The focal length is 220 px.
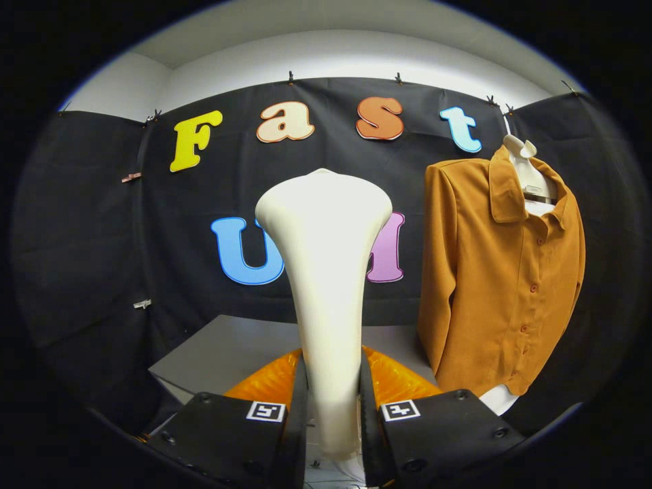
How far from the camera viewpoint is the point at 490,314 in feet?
0.94

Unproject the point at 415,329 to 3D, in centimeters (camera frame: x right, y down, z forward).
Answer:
(20.5, 22.2, 44.7)

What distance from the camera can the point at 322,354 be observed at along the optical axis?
0.10m

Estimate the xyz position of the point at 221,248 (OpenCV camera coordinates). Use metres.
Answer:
(-0.446, 0.014, 0.873)

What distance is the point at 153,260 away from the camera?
886 millimetres

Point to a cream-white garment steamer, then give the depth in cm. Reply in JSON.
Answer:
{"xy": [324, 272], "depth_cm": 11.2}

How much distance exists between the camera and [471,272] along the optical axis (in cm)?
28.9

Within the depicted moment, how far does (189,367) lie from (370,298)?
0.72 meters

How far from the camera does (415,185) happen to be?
827 mm

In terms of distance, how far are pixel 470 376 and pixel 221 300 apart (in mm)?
978

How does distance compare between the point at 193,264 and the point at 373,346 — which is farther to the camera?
the point at 193,264

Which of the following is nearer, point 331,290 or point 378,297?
point 331,290

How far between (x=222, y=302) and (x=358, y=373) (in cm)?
96.7

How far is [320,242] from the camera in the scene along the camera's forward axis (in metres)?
0.11

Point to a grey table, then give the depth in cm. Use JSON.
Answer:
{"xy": [221, 353], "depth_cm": 37.6}

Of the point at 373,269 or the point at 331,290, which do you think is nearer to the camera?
the point at 331,290

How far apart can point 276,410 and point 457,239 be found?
0.33 meters

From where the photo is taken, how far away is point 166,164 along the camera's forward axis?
2.695 feet

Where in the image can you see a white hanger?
[526, 170]

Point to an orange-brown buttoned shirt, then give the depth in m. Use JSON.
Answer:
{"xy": [499, 272], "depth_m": 0.281}

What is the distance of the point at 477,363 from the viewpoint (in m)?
0.28
